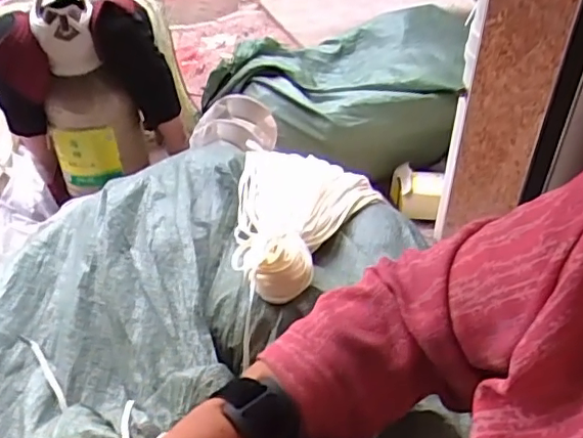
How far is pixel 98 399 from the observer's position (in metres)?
0.89

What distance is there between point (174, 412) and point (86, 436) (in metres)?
0.12

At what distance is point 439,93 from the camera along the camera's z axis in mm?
1388

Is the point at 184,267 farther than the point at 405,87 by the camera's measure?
No

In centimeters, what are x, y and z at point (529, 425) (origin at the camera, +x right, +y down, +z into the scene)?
(10.7, 9.2, 26.3)

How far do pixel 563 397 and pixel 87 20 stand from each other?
114.9cm

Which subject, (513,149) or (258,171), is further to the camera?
(258,171)

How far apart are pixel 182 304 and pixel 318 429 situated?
1.543 ft

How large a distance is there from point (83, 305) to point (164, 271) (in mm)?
186

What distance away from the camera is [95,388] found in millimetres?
898

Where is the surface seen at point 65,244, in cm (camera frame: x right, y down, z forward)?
(-39.9, 4.4, 103.8)

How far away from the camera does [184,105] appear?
159.6cm

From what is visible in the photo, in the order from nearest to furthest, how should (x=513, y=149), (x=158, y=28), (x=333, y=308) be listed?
(x=333, y=308), (x=513, y=149), (x=158, y=28)

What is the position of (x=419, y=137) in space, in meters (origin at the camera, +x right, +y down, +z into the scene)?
(0.301, -0.191, 1.374)

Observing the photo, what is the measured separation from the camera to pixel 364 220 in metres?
0.89

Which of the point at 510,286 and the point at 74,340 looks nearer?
the point at 510,286

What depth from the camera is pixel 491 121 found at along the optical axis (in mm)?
841

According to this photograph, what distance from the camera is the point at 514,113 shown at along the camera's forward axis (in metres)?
0.79

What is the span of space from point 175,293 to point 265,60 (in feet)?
2.70

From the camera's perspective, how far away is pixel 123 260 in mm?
888

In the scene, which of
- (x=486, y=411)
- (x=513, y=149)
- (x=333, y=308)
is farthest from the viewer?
(x=513, y=149)

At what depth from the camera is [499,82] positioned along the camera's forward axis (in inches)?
31.44

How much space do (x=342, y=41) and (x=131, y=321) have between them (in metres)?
1.16
